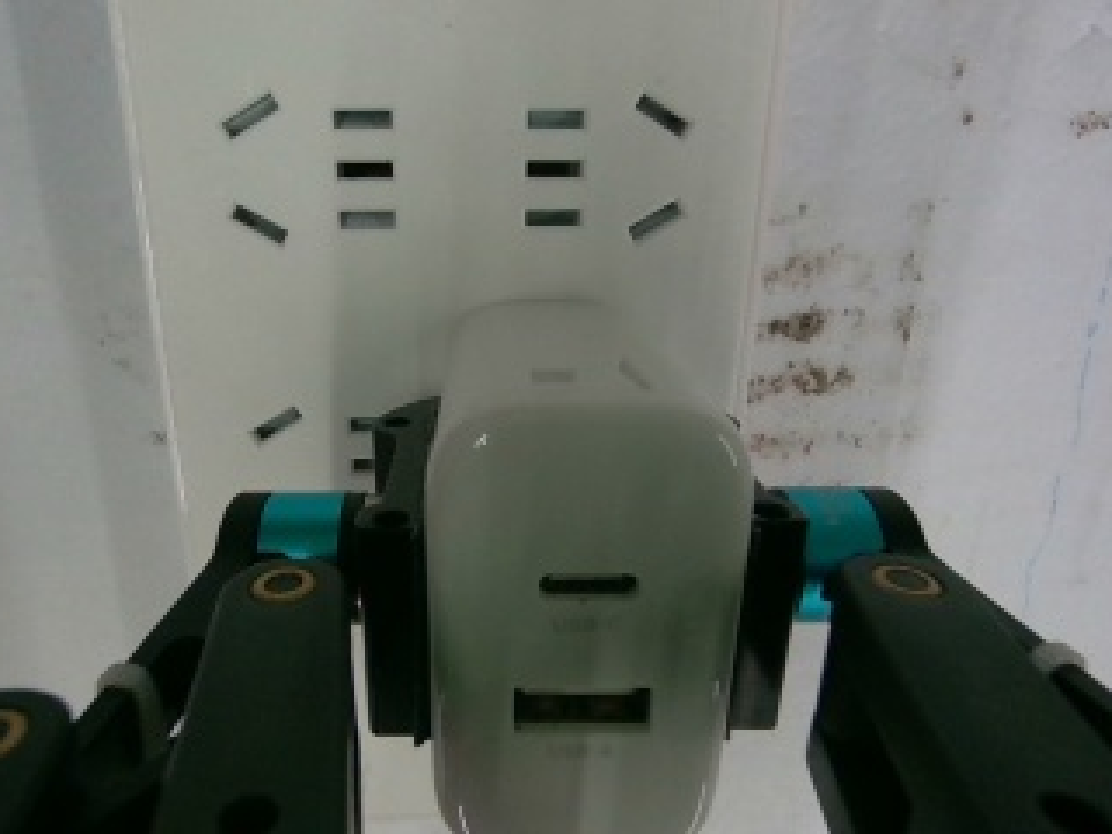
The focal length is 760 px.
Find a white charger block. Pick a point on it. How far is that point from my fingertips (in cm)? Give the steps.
Where the fingertips would meet: pixel (527, 460), depth ≈ 11.2 cm
White charger block: pixel (589, 467), depth ≈ 6.6 cm
Ahead = object depth - fingertip depth = 6.6 - 11.2 = -4.6 cm
Right of the fingertips ≈ 0.2 cm
Down from the fingertips ≈ -0.2 cm
Distance = √(ahead² + right² + down²) = √((-4.6)² + 0.2² + (-0.2)²) = 4.6 cm
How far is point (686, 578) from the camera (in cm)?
7.0
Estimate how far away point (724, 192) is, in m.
0.103
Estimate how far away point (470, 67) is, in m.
0.096
